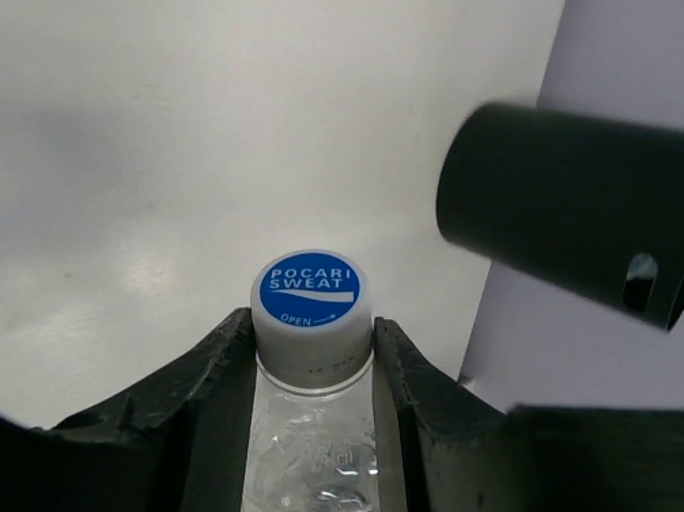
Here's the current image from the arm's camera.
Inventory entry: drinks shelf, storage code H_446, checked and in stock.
From where this photo was taken, how far away is the surface at column 548, row 382? [centimeters]
Answer:
approximately 79.1 centimeters
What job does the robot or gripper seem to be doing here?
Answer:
It seems to be grasping a drink bottle by its cap end, perhaps to pick it up or move it.
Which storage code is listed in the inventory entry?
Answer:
The listed storage code is H_446.
Please report the distance between the lens and the point at column 569, row 211. [centimeters]
Answer:
approximately 49.8 centimeters
How far is the point at column 569, row 211 located from the blue-and-white cap at column 308, row 291? [centimeters]
Answer:
approximately 43.1 centimeters
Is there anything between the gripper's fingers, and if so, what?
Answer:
Yes, a clear plastic bottle with a white cap is between the fingers.
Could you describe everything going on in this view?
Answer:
A clear plastic bottle with a white cap and a blue Pocari Sweat label on top sits between two dark gripper fingers. Behind it is a pale, slightly shiny surface, with a greyish-purple area along the right side. A dark cylindrical object with a small opening in its side reaches in from the right.
